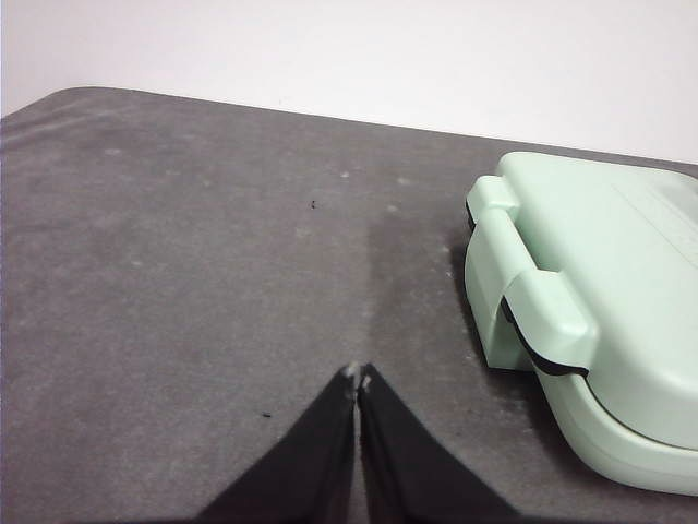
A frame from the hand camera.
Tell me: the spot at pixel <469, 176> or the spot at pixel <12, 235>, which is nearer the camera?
Looking at the spot at pixel <469, 176> and the spot at pixel <12, 235>, what sits nearer the lens is the spot at pixel <12, 235>.
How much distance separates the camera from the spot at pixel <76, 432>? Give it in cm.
From where the picture was taken, the spot at pixel <76, 432> is about 23 cm away.
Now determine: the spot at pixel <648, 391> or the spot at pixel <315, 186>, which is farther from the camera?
For the spot at pixel <648, 391> versus the spot at pixel <315, 186>, the deeper object is the spot at pixel <315, 186>.
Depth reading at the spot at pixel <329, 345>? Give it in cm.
The distance between the lens and the spot at pixel <329, 345> is 30 cm.
